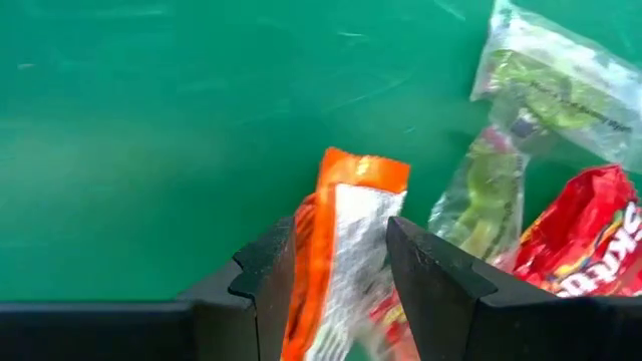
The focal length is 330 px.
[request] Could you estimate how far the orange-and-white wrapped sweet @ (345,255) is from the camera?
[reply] 10.7 cm
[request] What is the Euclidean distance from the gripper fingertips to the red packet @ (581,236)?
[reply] 8.0 cm
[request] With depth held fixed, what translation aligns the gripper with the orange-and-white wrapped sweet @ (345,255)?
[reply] 0.2 cm left, then 0.6 cm down
